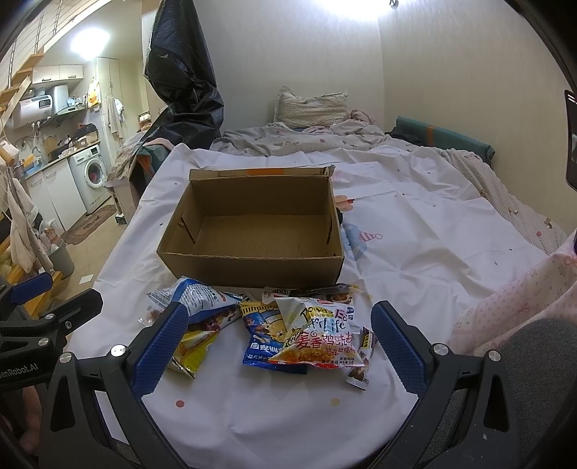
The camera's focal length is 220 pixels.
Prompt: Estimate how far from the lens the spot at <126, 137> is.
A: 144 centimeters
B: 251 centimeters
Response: B

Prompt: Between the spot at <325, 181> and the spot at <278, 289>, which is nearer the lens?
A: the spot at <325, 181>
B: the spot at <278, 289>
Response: B

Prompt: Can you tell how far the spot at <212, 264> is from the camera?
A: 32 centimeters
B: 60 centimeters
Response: A

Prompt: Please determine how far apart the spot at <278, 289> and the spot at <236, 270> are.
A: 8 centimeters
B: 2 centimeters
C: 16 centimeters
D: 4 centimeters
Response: A

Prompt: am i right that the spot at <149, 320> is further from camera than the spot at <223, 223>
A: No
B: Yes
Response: A

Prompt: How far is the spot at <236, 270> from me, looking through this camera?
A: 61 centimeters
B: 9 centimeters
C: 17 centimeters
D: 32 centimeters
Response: D

